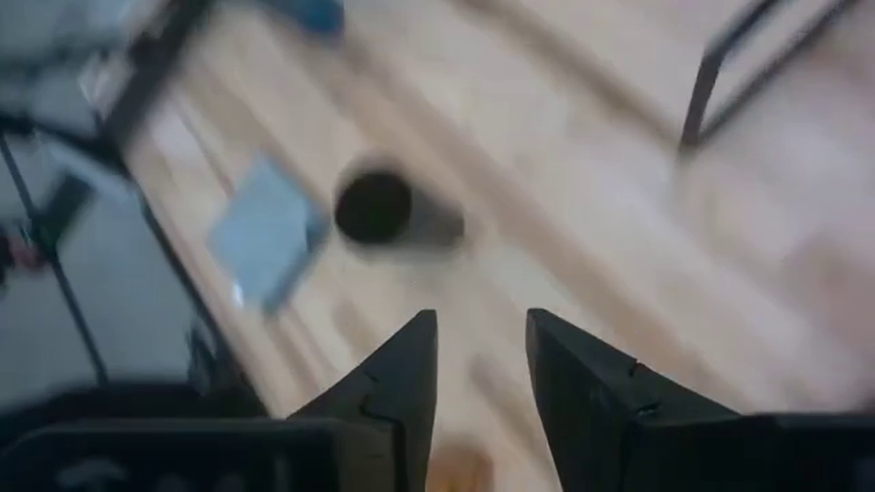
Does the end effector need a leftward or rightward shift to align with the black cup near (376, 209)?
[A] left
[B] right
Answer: A
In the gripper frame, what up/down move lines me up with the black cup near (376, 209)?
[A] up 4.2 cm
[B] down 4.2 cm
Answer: B
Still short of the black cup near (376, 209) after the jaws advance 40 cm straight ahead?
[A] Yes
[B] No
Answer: B
